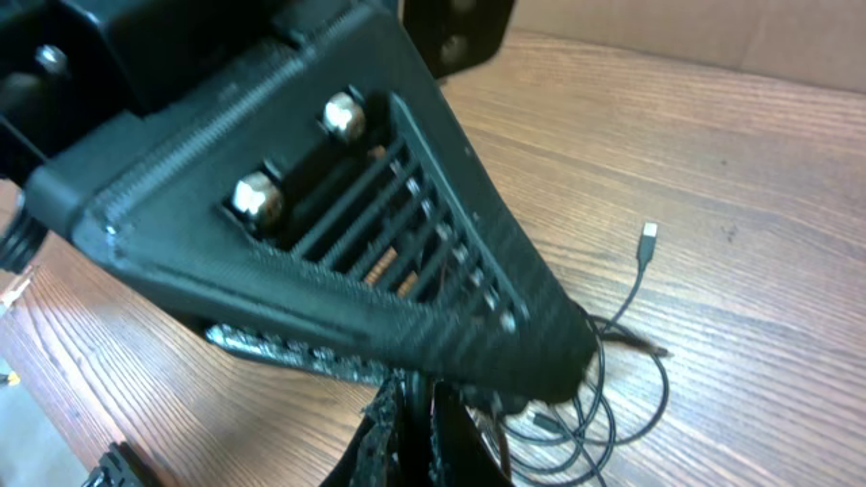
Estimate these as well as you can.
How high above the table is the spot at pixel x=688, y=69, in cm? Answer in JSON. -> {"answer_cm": 0.0}
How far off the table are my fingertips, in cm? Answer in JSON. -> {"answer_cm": 37.2}
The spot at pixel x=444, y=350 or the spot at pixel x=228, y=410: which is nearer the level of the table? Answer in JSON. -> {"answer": "spot at pixel x=228, y=410"}
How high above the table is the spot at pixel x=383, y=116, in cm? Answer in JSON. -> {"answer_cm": 40.6}
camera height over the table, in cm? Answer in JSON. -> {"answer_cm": 46.8}
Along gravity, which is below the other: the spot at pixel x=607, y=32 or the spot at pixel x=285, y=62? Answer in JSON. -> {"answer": "spot at pixel x=607, y=32"}
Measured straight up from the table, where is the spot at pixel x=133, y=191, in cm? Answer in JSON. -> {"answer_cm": 43.1}
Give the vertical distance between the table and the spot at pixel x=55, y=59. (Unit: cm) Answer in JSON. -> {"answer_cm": 43.9}
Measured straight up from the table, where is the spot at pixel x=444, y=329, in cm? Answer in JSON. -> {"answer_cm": 39.6}
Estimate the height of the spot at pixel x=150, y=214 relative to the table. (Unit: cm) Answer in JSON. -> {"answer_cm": 42.9}
